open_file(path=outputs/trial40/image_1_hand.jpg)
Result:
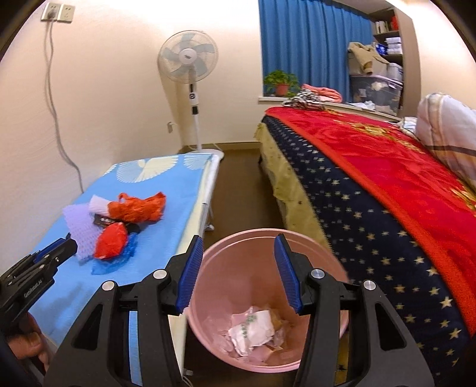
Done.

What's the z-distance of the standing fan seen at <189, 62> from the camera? approx. 40.1 inches
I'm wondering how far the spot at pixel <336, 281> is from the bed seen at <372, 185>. approx. 8.5 inches
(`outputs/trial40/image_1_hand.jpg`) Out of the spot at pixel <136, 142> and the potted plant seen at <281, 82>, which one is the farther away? the potted plant seen at <281, 82>
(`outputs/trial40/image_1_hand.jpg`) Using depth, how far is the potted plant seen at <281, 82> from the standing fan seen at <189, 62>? approx. 37.9 inches
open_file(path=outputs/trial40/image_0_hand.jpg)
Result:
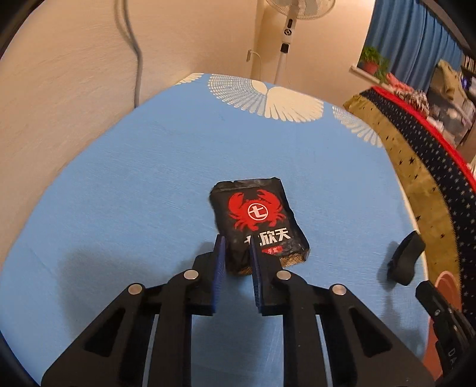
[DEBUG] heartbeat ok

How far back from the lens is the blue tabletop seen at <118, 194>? approx. 5.7 inches
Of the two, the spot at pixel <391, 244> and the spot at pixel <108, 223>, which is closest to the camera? the spot at pixel <108, 223>
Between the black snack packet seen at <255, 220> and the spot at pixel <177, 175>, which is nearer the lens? the black snack packet seen at <255, 220>
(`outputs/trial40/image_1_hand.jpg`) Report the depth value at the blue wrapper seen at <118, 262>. approx. 10.0 inches
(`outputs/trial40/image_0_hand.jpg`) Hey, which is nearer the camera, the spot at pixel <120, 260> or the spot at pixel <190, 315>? the spot at pixel <190, 315>
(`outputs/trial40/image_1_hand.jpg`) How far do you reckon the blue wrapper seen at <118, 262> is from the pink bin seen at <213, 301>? approx. 7.6 inches
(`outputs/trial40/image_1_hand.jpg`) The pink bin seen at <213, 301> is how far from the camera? approx. 12.4 inches
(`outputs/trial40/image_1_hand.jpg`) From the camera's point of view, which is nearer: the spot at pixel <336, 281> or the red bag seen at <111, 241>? the spot at pixel <336, 281>
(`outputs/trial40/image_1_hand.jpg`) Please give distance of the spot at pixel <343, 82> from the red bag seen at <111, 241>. approx. 108.6 inches
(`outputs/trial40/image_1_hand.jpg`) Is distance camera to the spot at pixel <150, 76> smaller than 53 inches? yes
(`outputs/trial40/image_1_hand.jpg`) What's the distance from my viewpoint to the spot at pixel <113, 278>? approx. 9.1 inches
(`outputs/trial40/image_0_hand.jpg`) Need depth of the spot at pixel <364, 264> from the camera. approx. 5.3 inches
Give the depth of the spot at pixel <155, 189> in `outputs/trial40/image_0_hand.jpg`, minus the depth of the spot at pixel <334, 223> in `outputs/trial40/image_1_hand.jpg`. -5.0 inches
